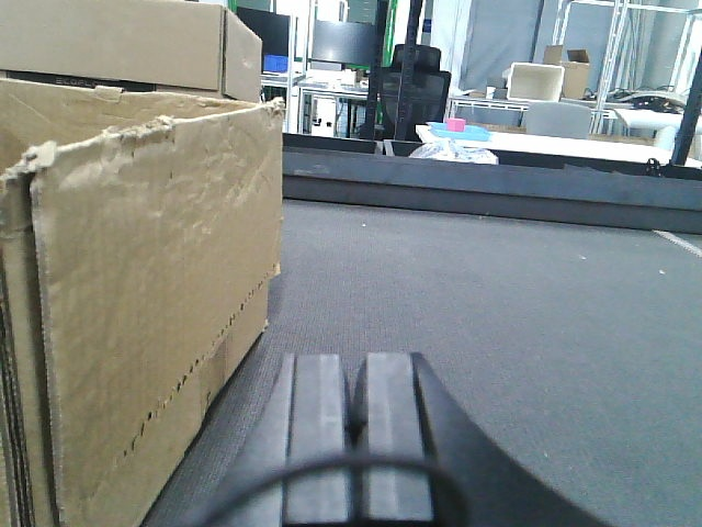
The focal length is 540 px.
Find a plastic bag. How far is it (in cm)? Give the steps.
Pixel: (428, 148)
Endpoints: (419, 147), (492, 154)
Size in the image = √((492 − 419)² + (154 − 147)²) = 73 px
True size ≈ 23.1 cm
Distance = focal length × true size / size in the image = 540 × 23.1 / 73 = 170.9 cm
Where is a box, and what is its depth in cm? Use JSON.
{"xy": [139, 231], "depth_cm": 22.4}
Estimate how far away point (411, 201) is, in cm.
90.5
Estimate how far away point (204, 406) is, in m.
0.339
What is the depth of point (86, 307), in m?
0.191
